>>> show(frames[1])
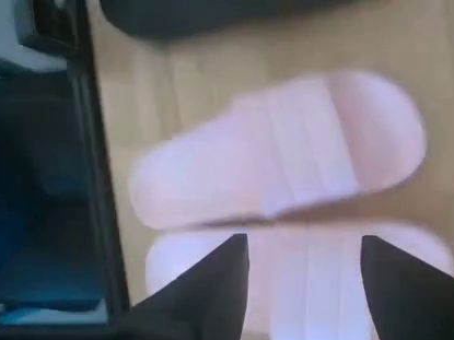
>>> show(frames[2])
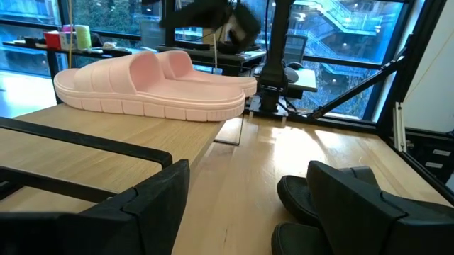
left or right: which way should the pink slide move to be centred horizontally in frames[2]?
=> Right
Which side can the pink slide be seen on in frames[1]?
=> Right
